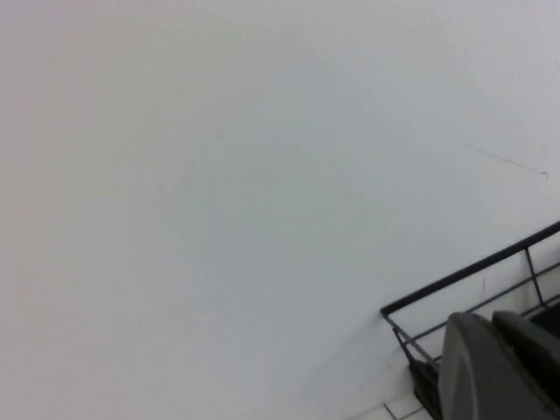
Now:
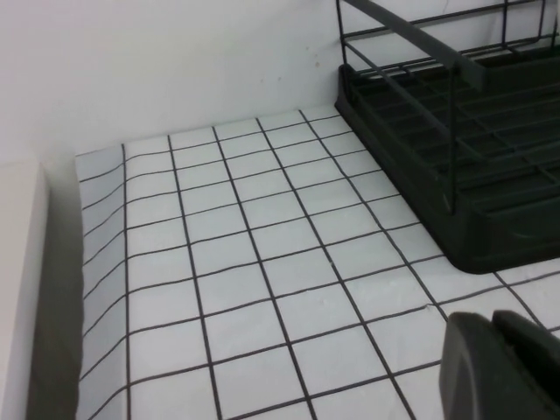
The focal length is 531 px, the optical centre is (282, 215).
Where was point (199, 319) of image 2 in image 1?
out of view
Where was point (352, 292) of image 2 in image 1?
out of view
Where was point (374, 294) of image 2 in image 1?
out of view
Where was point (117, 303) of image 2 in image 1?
out of view
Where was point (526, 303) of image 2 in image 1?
out of view
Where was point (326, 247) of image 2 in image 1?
out of view
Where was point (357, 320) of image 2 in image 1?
out of view
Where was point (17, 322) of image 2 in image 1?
out of view
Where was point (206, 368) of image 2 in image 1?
out of view
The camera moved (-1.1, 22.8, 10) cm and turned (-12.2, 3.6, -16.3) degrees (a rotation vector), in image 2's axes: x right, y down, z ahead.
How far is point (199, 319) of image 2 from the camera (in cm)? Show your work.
In image 1: out of view, so can't triangulate
Depth: about 38.4 cm
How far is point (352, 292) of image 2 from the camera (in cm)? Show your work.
In image 1: out of view, so can't triangulate
Depth: about 39.3 cm
